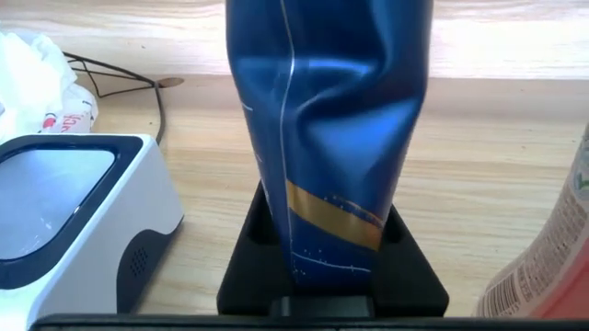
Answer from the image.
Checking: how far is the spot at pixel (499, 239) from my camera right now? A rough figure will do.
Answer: 18 centimetres
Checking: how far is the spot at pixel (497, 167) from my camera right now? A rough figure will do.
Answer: 24 centimetres
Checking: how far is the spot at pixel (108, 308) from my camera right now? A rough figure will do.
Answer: 14 centimetres
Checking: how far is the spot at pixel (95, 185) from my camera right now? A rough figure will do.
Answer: 14 centimetres
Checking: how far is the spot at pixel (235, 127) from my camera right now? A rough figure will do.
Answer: 33 centimetres
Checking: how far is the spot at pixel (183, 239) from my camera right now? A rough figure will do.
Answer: 20 centimetres
